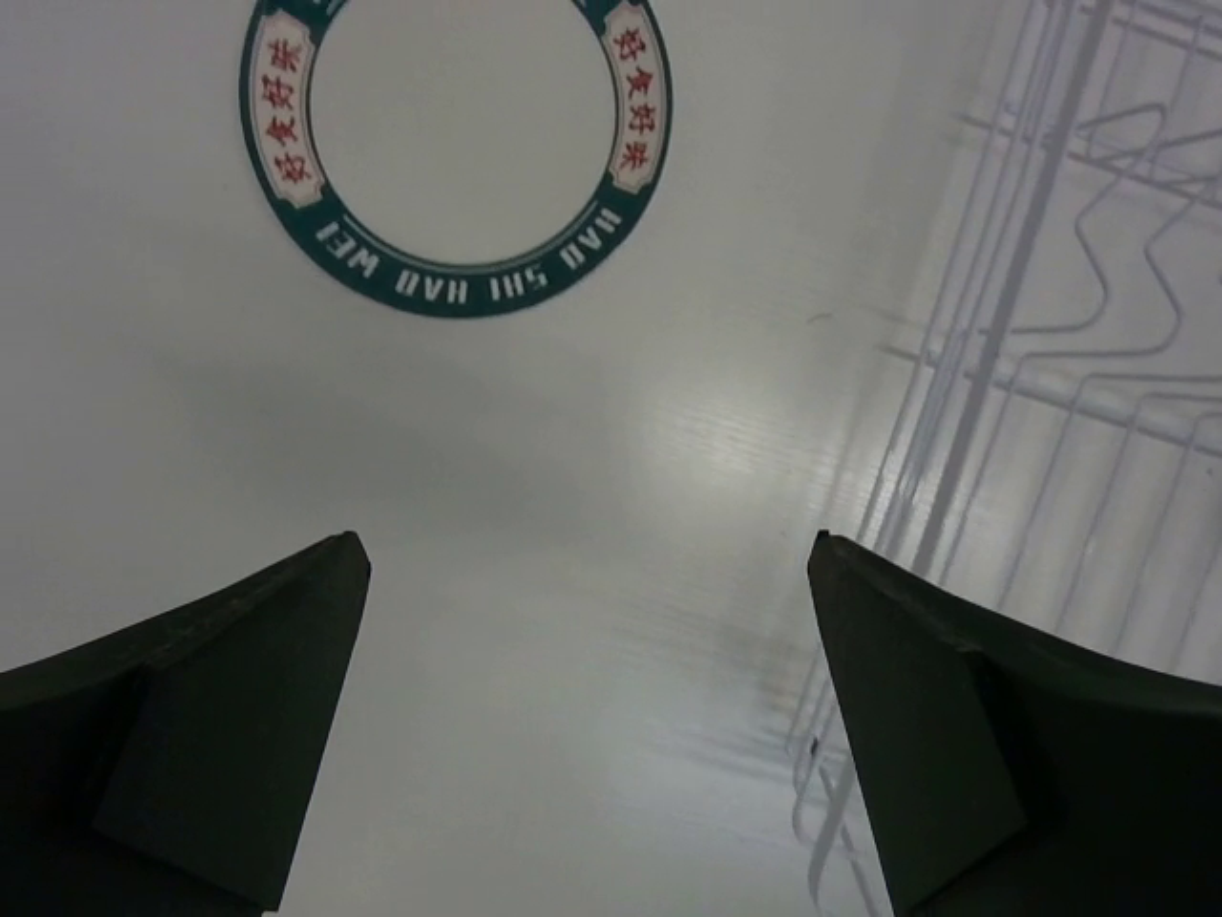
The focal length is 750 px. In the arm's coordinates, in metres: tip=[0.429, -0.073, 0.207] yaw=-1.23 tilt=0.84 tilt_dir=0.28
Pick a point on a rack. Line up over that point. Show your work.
Rack: pixel (1051, 476)
Going straight down, the gripper lands at: (574, 487)
Offset right in the picture ≈ 0.230 m
Offset up in the picture ≈ 0.003 m
Picture right, in the arm's axes = (cos(yaw), sin(yaw)) = (cos(-1.23), sin(-1.23)) = (0.334, -0.942)
Picture up, in the arm's axes = (-sin(yaw), cos(yaw)) = (0.942, 0.334)
Move = offset right × picture right + offset up × picture up = 0.230 × (0.334, -0.942) + 0.003 × (0.942, 0.334) = (0.080, -0.216) m
Goal = tip + move = (0.429, -0.073) + (0.080, -0.216) = (0.509, -0.289) m
Length of the move = √(0.080² + (-0.216)²) = 0.230 m
Lined up to begin with (within 0.02 m)? 0.230 ≥ 0.02, so no
